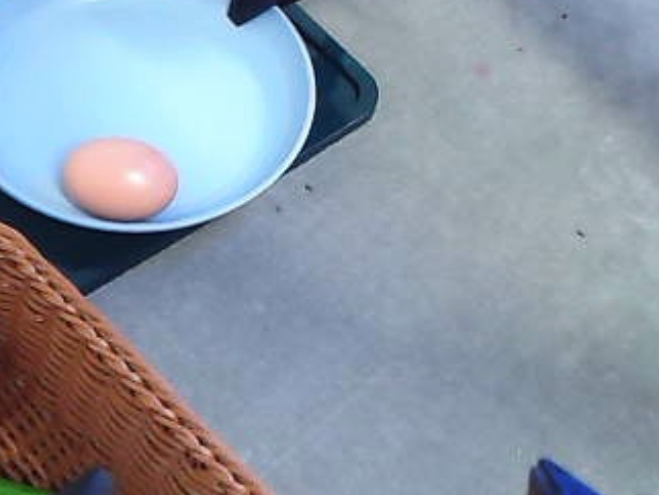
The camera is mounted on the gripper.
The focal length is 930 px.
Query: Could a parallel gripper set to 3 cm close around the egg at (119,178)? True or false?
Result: False.
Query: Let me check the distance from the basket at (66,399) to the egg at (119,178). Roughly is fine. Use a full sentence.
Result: The estimated distance from the egg at (119,178) to the basket at (66,399) is 12 cm.
